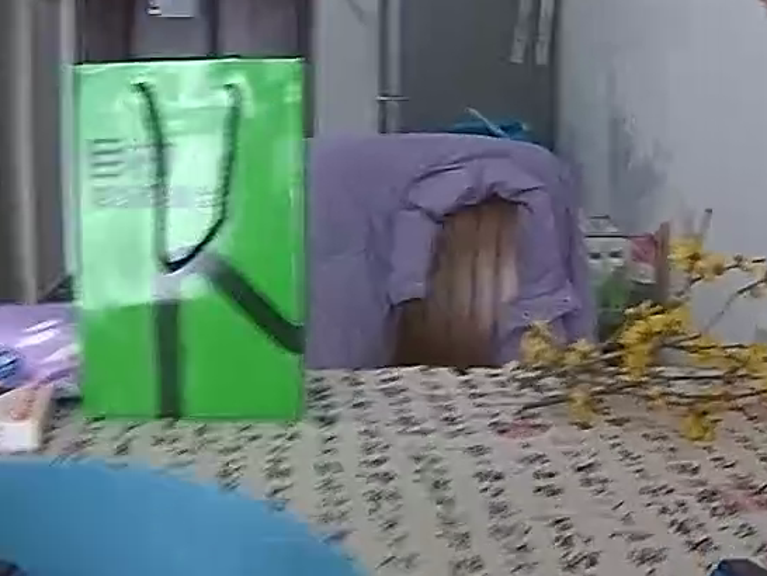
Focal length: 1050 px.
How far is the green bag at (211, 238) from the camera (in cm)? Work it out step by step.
Real span ≈ 16.9 cm
Opposite edges: (79, 240), (304, 238)
Span in pixels = √((304 - 79)² + (240 - 238)²) = 225 px
Distance from the camera = focal length · real span / span in pixels = 1050 · 16.9 / 225 = 78.9 cm
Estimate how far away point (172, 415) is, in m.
0.789
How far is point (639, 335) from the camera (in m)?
0.786
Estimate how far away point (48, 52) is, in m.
4.539
